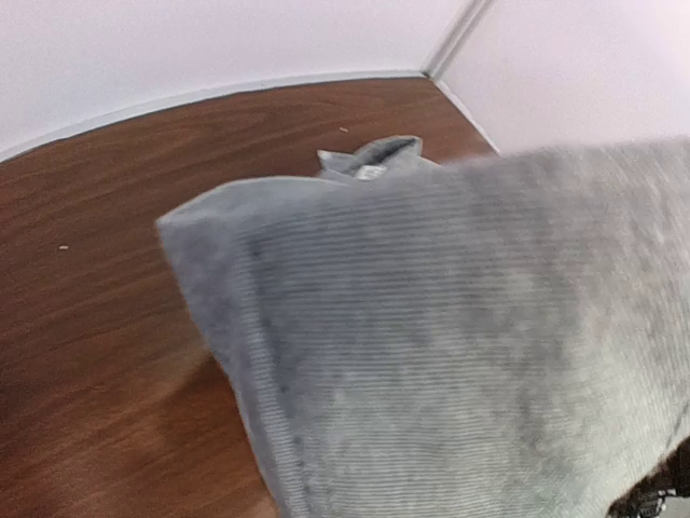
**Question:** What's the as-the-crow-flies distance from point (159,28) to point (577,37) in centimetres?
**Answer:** 58.0 cm

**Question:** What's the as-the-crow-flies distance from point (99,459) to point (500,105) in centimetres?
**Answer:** 73.0 cm

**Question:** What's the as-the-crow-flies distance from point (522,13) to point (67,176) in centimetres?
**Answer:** 68.5 cm

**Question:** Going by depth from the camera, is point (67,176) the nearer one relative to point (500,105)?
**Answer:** Yes

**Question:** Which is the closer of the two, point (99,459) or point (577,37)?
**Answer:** Point (99,459)

